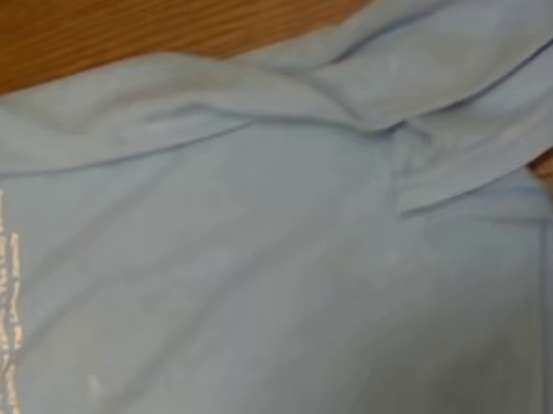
please estimate depth for the point at (531, 21)
A rough figure will do.
Approx. 247 mm.

How far away from the viewer does the point at (85, 409) sit? A rough figure will do.
Approx. 276 mm.

Looking at this photo, what's the depth of the point at (542, 369)? A rough figure will do.
Approx. 236 mm.

